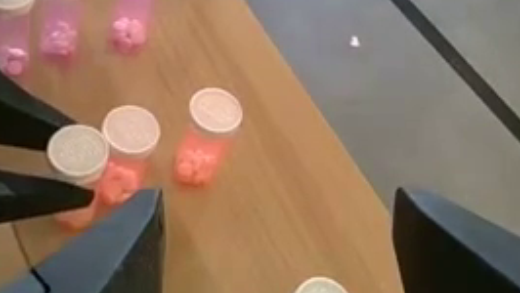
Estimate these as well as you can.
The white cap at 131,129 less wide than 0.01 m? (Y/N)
N.
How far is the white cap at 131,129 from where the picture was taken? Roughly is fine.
0.29 m.
